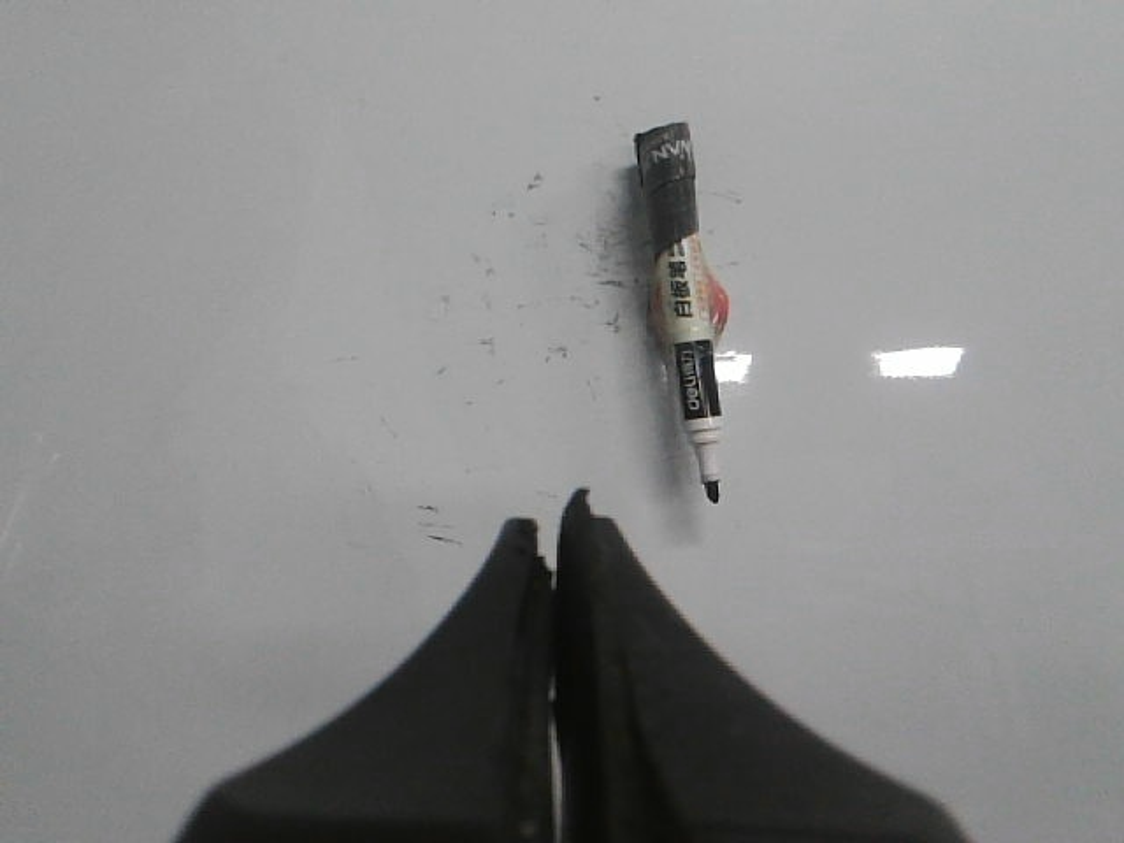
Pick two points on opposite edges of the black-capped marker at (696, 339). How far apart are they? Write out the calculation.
Real size: about 13.6 cm
Edge pixels: (663, 126), (720, 494)
Size in pixels = sqrt((720 - 663)^2 + (494 - 126)^2) = 372 px
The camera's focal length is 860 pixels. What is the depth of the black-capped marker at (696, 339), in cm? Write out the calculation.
Distance = focal length * real size / size in pixels = 860 * 13.6 / 372 = 31.4 cm
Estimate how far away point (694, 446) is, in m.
0.325
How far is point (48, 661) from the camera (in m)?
0.347
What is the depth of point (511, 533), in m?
0.120
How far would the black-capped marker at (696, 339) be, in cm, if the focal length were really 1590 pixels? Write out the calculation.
Distance = focal length * real size / size in pixels = 1590 * 13.6 / 372 = 58.1 cm
